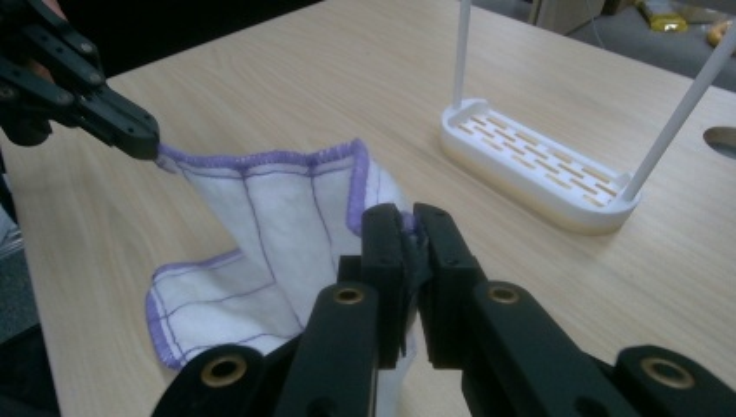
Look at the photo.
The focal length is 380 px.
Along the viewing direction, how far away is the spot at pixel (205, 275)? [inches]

10.4 inches

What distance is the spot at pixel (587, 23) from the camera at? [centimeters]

176.8 centimeters

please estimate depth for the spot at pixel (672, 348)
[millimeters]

214 millimeters

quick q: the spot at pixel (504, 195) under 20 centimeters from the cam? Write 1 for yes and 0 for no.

0

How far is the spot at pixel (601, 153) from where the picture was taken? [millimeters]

325 millimeters

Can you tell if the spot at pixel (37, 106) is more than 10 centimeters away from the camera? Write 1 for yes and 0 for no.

1

